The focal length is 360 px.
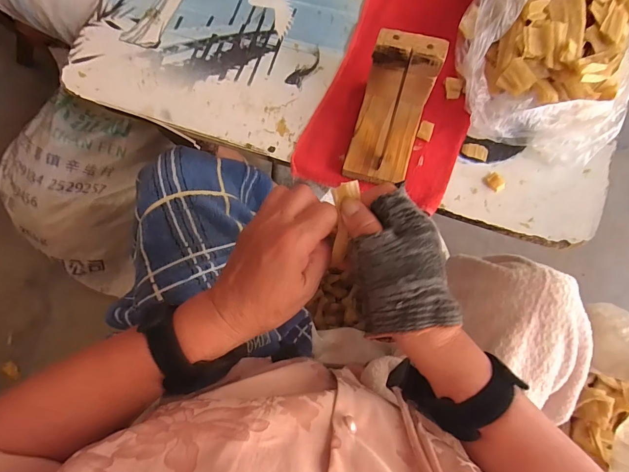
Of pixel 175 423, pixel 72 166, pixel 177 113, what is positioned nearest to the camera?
pixel 175 423

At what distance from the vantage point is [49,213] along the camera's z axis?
691 millimetres

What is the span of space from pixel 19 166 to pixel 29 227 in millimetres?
120

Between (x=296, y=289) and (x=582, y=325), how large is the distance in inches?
12.20

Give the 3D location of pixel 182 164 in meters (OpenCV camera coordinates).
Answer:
(-0.151, -0.080, 0.411)

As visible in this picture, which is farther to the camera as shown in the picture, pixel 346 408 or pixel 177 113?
pixel 177 113

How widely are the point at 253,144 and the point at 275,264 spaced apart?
0.582 ft

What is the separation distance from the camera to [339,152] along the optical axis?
37.5 centimetres

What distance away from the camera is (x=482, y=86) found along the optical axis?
13.67 inches

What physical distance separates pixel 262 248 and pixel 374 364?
8.76 inches

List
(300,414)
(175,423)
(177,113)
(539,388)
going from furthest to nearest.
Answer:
(177,113)
(539,388)
(300,414)
(175,423)

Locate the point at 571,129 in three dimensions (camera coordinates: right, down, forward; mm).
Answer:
(235, -97, 340)

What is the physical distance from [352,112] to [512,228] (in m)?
0.20

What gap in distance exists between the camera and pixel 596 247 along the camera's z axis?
2.691 feet

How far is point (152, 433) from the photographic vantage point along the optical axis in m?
0.19

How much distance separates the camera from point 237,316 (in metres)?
0.26

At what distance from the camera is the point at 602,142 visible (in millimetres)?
332

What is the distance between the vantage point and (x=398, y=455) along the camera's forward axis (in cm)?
22.6

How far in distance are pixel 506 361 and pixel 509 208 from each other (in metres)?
0.15

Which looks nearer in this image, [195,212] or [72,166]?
[195,212]

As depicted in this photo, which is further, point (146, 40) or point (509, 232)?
point (146, 40)

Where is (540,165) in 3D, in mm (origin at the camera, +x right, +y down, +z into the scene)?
(224, -69, 367)

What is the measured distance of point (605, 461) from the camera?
475 millimetres
